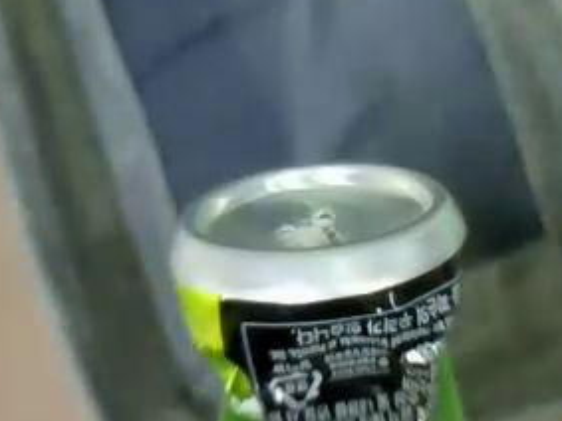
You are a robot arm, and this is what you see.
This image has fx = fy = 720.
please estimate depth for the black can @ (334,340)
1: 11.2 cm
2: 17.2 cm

1

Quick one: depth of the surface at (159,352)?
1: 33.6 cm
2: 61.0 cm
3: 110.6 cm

1

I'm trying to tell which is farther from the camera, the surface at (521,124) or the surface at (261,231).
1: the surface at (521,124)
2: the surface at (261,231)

1

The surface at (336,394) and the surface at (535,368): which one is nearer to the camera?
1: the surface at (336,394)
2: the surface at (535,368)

1

